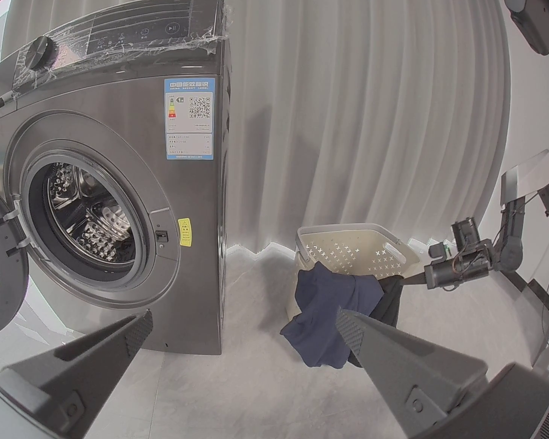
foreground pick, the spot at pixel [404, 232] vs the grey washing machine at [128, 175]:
grey washing machine at [128, 175]
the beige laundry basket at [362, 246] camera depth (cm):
76.3
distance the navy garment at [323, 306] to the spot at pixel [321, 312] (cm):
1.9
